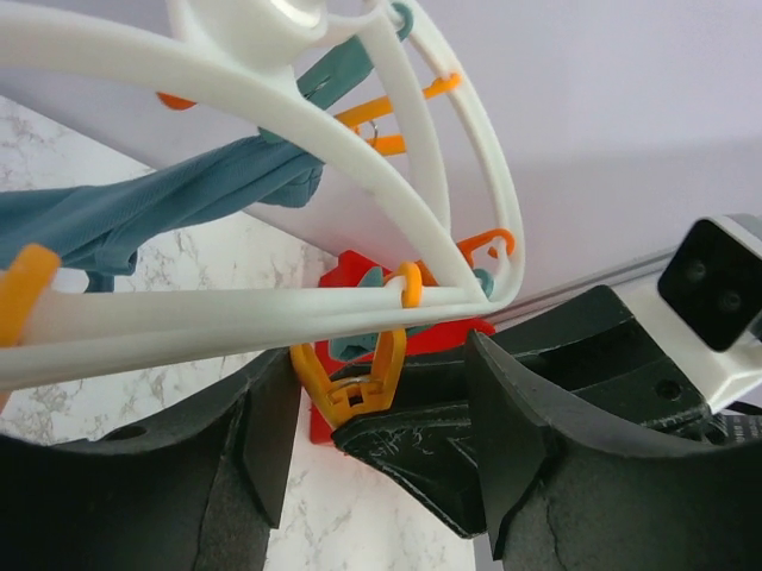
To center on the orange clip near 342,399, the arm must translate left.
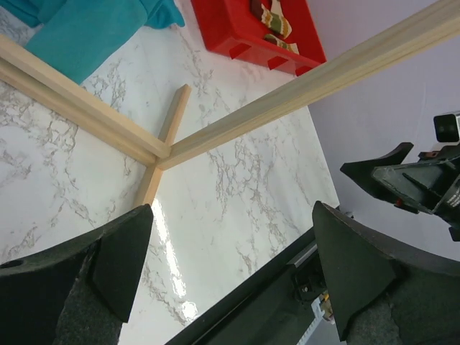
To center on the teal cloth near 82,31, the arm must translate left.
